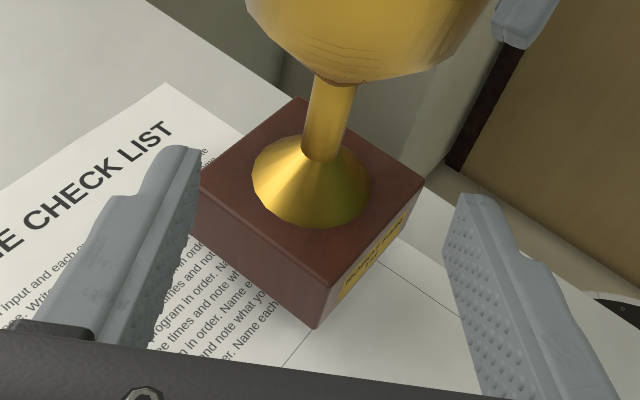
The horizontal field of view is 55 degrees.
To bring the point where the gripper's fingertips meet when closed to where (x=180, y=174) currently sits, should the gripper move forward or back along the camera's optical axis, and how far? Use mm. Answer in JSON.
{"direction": "back", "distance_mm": 21}

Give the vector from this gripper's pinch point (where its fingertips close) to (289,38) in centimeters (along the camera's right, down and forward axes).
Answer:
(-1.0, -4.5, 0.4)

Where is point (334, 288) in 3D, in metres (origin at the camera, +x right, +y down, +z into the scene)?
(0.006, 0.035, 0.240)

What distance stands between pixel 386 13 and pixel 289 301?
0.469 feet

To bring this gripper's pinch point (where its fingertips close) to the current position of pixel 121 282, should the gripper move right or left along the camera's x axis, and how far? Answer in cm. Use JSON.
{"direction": "left", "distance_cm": 3.6}

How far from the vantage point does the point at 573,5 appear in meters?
1.064

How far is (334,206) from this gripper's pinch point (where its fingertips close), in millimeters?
84

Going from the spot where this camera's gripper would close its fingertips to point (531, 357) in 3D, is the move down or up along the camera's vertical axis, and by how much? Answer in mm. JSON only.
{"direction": "down", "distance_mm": 27}

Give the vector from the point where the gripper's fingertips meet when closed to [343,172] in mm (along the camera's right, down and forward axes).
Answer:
(8, -12, 84)

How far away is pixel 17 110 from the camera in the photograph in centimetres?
34.3

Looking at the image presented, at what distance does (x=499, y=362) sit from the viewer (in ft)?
0.388

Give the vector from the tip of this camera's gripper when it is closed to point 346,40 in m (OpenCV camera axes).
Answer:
(0.005, -0.042, -0.004)

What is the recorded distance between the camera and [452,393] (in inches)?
3.11

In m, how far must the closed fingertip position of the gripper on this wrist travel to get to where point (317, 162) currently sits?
0.079

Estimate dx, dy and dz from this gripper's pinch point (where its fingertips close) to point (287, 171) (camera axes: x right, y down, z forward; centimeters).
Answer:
(-1.5, -1.2, 8.2)

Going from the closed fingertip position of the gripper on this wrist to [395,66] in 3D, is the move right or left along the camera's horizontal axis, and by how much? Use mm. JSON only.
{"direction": "right", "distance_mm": 19}

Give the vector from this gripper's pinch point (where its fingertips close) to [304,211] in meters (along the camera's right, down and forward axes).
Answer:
(-0.008, 0.004, 0.081)

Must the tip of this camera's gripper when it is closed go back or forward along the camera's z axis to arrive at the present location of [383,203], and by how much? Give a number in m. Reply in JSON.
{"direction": "forward", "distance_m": 0.097}

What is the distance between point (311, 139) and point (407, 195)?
56 mm

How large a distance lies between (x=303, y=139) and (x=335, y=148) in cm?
1.3
